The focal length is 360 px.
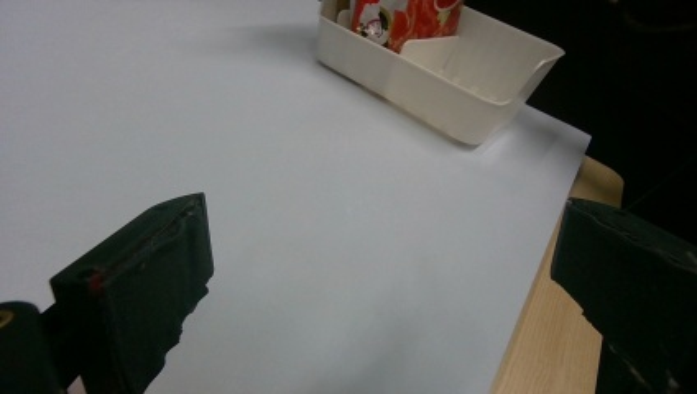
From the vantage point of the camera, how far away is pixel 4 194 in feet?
0.585

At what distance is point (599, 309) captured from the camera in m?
0.075

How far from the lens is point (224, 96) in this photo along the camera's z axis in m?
0.305

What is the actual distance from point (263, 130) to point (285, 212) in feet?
0.299

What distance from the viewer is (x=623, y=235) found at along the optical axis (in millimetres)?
69

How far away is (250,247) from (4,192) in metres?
0.125

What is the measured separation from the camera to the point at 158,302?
6.9 centimetres

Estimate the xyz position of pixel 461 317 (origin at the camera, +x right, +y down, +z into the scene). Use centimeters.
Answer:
(6.2, 6.7, 19.7)

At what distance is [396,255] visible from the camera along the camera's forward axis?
0.219 meters

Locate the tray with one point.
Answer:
(443, 74)

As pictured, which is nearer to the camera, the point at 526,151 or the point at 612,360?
the point at 612,360

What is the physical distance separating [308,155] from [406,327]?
0.479 ft

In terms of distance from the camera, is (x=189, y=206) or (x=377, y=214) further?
(x=377, y=214)

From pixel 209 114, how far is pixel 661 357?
286mm

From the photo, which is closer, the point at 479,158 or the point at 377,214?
the point at 377,214

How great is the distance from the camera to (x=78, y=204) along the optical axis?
0.185 m

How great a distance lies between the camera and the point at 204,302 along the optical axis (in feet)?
0.538

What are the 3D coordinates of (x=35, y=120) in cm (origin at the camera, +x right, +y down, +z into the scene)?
(-19.7, -4.8, 22.3)
